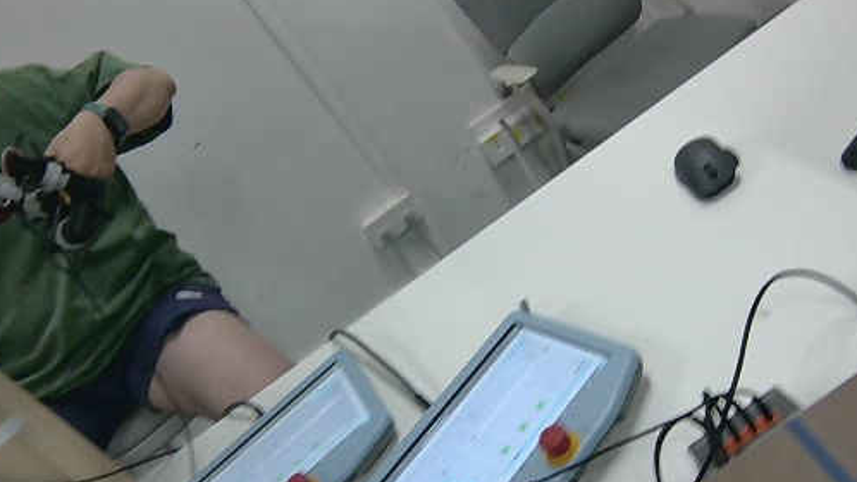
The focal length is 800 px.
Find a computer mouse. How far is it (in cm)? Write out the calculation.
Location: (706, 164)
Endpoints: (686, 185), (723, 149)
Span in the image = √((723 - 686)² + (185 - 149)²) = 52 px
True span ≈ 6.1 cm
Depth = focal length × true span / span in the image = 800 × 6.1 / 52 = 93.8 cm
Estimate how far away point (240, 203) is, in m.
2.300
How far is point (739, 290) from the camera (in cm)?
80.4
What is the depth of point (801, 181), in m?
0.874
